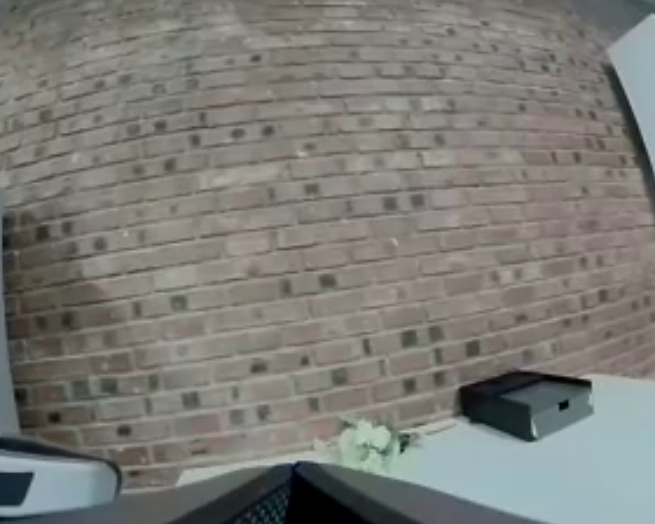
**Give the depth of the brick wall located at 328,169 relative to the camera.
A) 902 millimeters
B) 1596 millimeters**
A

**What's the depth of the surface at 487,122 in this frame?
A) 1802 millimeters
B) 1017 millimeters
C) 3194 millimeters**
B

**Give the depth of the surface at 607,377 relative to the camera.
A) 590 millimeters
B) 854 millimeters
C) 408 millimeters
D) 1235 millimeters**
B

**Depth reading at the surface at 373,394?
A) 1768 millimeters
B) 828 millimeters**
B

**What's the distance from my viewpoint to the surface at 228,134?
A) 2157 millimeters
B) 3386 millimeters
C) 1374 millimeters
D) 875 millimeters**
D

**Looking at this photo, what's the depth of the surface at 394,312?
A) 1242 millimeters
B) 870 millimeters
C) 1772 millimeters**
B

